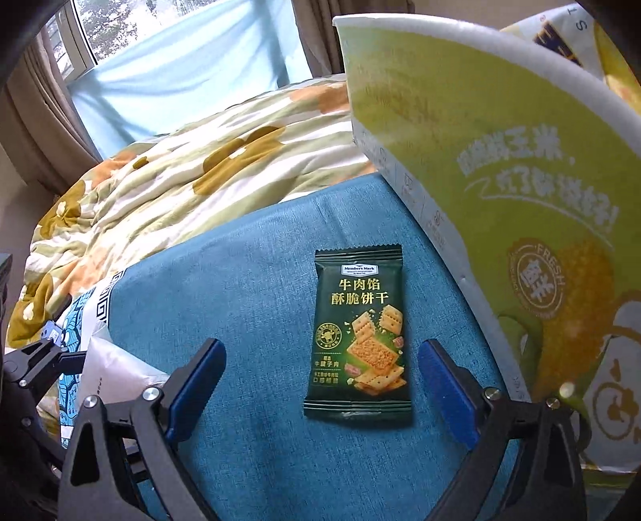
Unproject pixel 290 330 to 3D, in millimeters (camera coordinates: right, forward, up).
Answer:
(-18, 136, -32)

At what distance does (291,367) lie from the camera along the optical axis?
125 mm

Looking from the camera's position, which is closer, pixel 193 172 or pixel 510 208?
pixel 510 208

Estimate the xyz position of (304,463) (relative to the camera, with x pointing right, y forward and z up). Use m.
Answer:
(-0.009, 0.097, -0.096)

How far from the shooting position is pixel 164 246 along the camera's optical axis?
453 millimetres

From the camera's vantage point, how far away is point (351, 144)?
18.83 inches

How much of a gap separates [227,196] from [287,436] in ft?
1.504

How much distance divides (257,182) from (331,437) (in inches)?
17.82

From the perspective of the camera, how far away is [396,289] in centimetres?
12.9

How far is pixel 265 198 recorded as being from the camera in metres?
0.423

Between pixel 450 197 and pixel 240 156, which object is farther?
pixel 240 156

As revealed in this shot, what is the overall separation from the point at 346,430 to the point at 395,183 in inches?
6.13

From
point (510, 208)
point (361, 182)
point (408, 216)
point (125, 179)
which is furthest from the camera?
point (125, 179)

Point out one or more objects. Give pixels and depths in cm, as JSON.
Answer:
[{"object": "dark green cracker packet", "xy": [360, 332], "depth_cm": 12.2}, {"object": "blue cloth", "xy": [247, 280], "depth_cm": 15.8}, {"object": "flowered quilt", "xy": [180, 160], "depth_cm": 58.8}]

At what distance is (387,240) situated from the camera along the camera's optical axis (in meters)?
0.156

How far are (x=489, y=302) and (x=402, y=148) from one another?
96mm

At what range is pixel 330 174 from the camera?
0.438 m

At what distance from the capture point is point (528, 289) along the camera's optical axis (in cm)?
6.5
